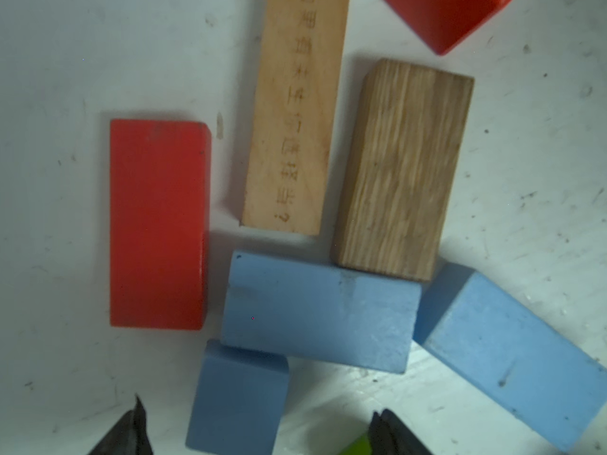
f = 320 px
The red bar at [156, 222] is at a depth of 4 in.
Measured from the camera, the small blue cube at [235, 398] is 4 in away.
